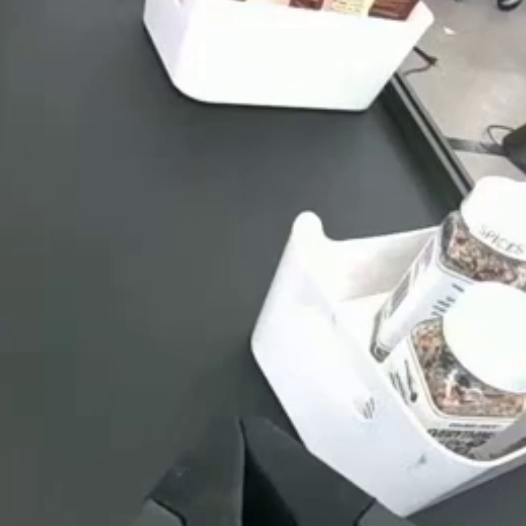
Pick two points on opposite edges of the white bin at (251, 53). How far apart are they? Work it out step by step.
Actual size ≈ 20.1 cm
Edges: (144, 23), (397, 67)
Size in the image = √((397 - 144)² + (67 - 23)²) = 257 px
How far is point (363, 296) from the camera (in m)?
0.395
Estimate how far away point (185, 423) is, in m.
0.318
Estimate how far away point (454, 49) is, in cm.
264.9
